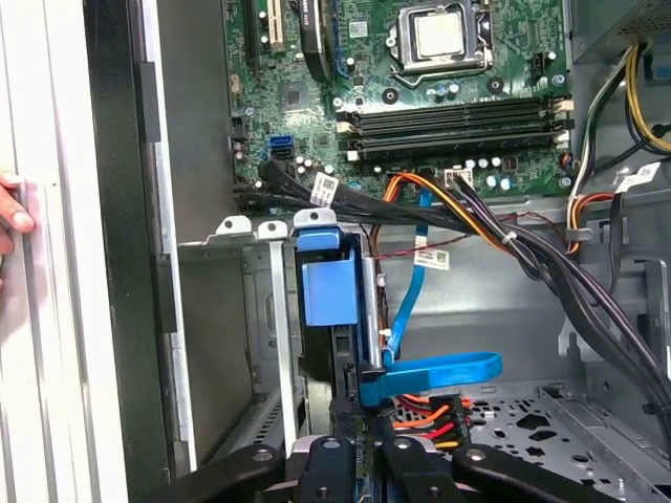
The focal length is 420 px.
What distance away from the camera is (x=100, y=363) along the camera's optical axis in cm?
35.3

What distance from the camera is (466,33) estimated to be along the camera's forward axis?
0.963 feet

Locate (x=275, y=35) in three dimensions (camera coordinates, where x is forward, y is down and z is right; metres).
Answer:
(0.299, -0.162, -0.042)

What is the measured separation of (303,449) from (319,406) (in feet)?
0.22

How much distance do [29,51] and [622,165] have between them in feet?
1.59

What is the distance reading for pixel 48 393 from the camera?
358 mm

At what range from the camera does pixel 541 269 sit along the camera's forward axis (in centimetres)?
23.6

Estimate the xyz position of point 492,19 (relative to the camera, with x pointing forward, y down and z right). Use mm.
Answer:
(295, -171, 114)

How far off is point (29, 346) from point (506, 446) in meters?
0.39

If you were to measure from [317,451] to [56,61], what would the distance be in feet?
1.31

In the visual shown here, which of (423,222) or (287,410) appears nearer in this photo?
(287,410)

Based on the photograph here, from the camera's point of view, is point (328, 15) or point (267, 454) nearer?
point (267, 454)

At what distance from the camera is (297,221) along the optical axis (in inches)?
6.69

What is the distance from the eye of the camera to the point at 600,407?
0.28m

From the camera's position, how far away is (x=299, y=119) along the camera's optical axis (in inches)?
12.25

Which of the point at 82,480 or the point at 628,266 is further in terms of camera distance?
the point at 82,480

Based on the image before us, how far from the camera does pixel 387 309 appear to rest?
1.052ft
